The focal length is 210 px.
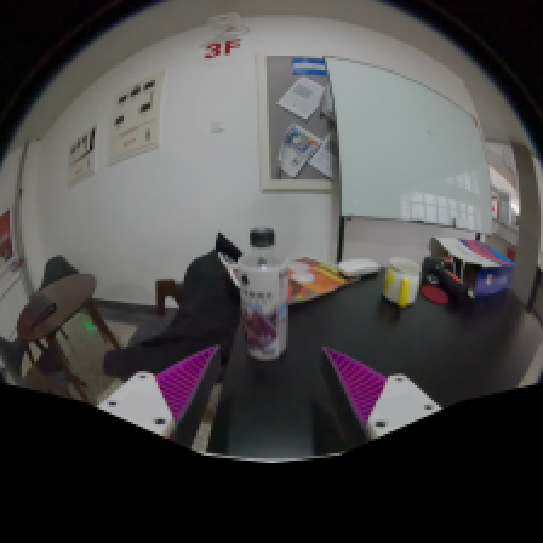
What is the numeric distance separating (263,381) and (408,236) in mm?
1434

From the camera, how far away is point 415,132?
2.189ft

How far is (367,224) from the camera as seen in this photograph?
49.06 inches

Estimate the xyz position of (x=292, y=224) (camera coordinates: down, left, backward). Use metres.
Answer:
(-0.292, -0.127, -1.306)

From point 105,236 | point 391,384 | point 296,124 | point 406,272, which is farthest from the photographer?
point 105,236

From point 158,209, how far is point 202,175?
41.0cm

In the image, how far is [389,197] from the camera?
0.787 metres

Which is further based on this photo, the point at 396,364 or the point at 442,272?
the point at 442,272

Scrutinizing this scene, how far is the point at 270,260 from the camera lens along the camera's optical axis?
26.0 cm

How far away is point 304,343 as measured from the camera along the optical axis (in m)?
0.334

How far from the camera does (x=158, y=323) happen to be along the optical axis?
993mm

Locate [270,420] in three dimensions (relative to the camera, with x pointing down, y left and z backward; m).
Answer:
(0.177, 0.002, -0.205)

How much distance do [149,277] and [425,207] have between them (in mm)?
1927

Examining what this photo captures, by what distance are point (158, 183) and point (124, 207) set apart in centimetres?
38.6

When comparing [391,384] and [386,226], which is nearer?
[391,384]

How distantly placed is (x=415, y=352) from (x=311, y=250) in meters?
1.119

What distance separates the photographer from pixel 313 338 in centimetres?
34.3

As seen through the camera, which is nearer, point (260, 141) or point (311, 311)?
point (311, 311)

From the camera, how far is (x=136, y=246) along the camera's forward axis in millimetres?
1424

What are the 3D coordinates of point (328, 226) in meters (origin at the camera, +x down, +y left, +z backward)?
(-0.280, -0.359, -1.294)

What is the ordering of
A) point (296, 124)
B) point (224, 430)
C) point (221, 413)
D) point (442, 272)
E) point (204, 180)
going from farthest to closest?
point (204, 180), point (296, 124), point (442, 272), point (221, 413), point (224, 430)

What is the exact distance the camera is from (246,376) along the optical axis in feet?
0.887

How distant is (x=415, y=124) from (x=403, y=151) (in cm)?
21.6
